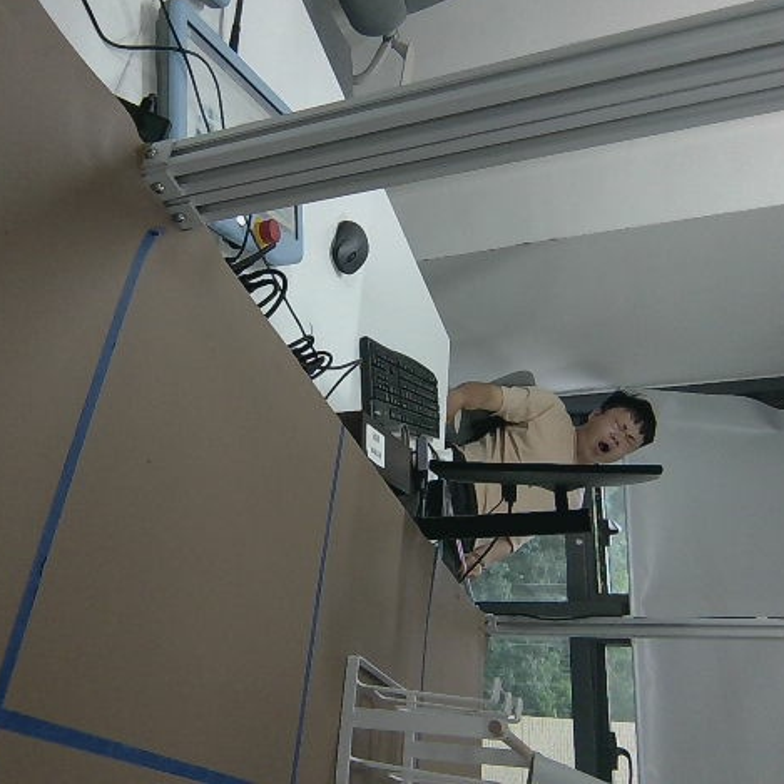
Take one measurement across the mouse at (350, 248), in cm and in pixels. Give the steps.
Actual size ≈ 8.6 cm
Endpoints: (350, 221), (350, 273)
Size in pixels = 273 - 221 = 52 px
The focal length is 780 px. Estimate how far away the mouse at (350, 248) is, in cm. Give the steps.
Depth = focal length · actual size / size in pixels = 780 · 8.6 / 52 = 129.0 cm
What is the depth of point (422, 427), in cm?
154.5
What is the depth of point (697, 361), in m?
2.887
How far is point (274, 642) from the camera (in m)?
0.710
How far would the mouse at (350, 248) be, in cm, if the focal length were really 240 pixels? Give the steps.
Depth = focal length · actual size / size in pixels = 240 · 8.6 / 52 = 39.7 cm
